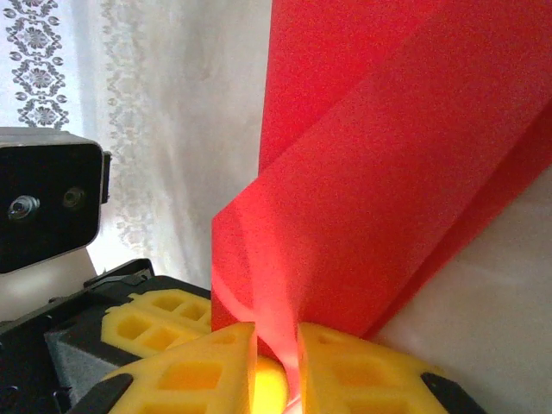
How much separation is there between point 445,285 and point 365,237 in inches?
0.74

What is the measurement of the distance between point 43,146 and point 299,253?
9.2 cm

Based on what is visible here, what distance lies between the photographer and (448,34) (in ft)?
0.20

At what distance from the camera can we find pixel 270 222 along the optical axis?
87 mm

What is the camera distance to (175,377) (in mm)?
69

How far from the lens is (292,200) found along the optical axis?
0.08 metres

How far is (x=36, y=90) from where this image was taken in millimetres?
555

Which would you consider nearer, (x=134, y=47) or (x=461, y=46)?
(x=461, y=46)

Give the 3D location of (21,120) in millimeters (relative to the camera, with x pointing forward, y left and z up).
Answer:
(556, 421, 150)

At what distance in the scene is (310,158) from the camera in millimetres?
78

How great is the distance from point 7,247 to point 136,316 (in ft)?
0.15

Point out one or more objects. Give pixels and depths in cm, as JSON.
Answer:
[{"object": "paper", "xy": [388, 172], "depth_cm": 7.1}]

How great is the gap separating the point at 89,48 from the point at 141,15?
0.42m

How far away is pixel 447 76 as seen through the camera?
0.200ft

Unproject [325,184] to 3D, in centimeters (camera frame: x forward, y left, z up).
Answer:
(7.8, -1.1, 0.6)

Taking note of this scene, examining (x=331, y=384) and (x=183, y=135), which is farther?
(x=183, y=135)

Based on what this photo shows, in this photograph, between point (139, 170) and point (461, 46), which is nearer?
point (461, 46)

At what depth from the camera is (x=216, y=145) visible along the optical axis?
6.09 inches
